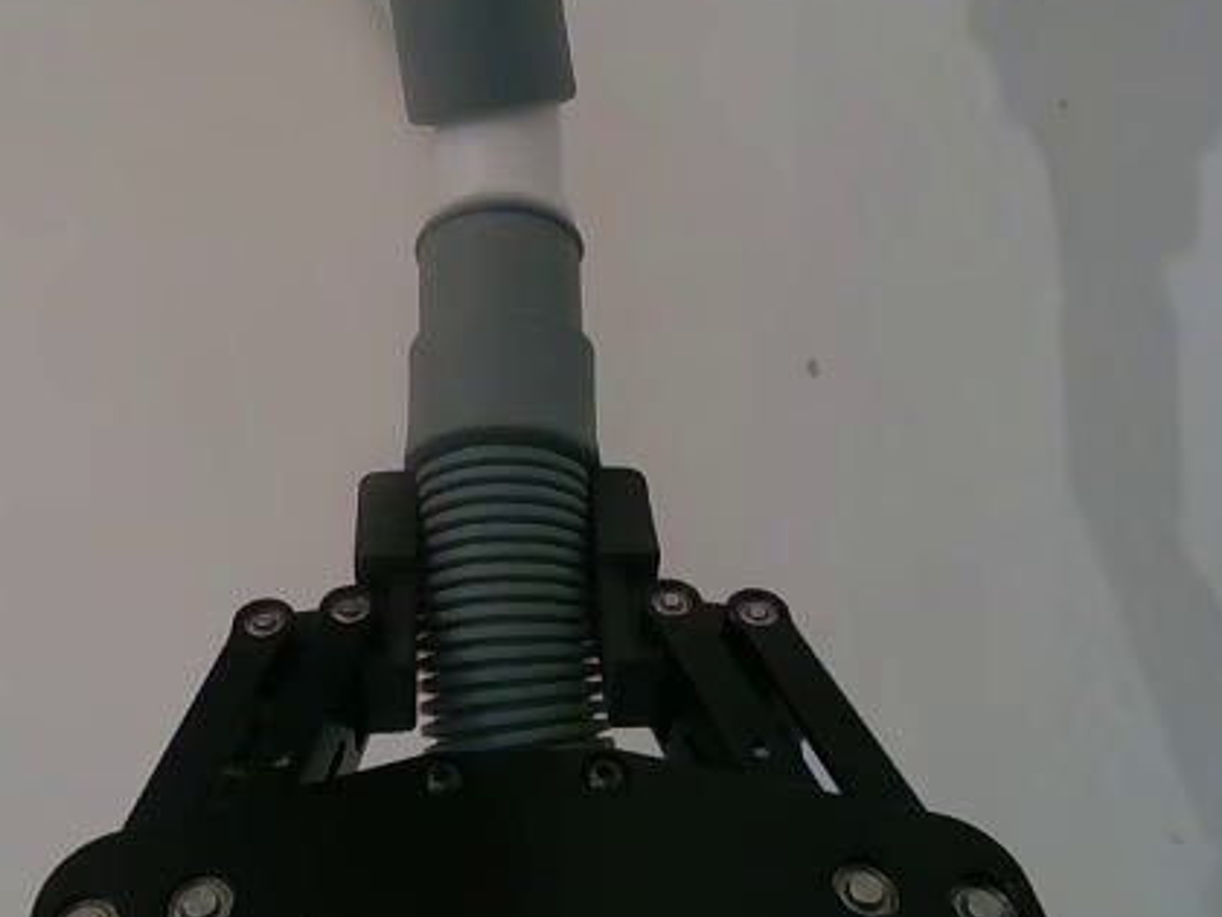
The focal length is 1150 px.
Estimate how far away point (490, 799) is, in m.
0.129
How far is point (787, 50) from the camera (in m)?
0.350
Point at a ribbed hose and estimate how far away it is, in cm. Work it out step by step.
Pixel: (510, 682)
Edge pixels: (426, 600), (586, 593)
Apparent size = √((586 − 426)² + (600 − 593)²) = 160 px
Physical size ≈ 2.4 cm
Distance = focal length × physical size ÷ apparent size = 1150 × 2.4 ÷ 160 = 17.2 cm
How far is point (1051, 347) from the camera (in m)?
0.271
